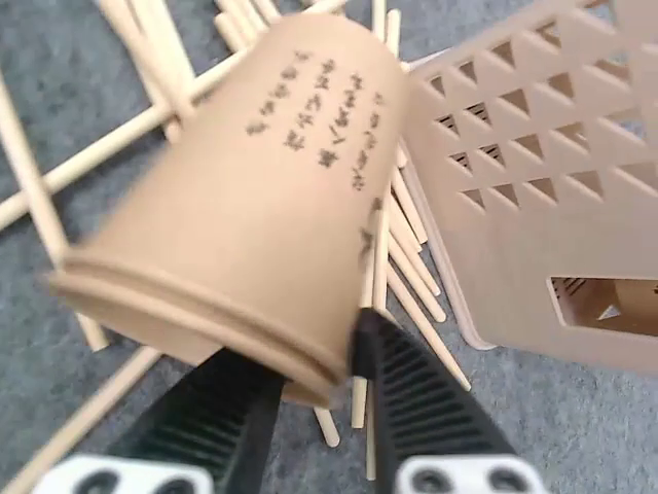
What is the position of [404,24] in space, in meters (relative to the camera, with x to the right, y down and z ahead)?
(0.030, -0.104, 0.216)

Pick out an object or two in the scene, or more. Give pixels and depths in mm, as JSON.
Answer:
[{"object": "tan paper cup", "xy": [247, 207], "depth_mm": 104}]

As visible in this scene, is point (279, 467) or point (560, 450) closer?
point (279, 467)

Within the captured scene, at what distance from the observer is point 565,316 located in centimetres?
18.1

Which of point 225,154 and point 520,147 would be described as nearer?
point 225,154

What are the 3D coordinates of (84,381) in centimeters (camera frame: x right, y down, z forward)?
(-7.8, 4.1, 14.4)

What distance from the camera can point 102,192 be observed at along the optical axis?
0.483 ft

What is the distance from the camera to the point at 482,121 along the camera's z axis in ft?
0.557

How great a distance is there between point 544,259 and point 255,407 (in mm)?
128

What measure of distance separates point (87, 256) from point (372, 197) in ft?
0.235

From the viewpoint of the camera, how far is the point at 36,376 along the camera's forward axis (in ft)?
0.449

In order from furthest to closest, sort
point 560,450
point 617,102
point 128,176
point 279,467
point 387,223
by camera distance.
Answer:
point 560,450 > point 387,223 > point 279,467 > point 128,176 > point 617,102

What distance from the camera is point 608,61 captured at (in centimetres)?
12.9

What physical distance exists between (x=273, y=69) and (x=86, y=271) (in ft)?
0.239

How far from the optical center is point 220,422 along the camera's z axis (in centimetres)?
8.8

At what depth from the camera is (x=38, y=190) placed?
13.4cm

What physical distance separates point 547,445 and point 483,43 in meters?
0.222

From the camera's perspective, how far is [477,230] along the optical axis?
195 mm
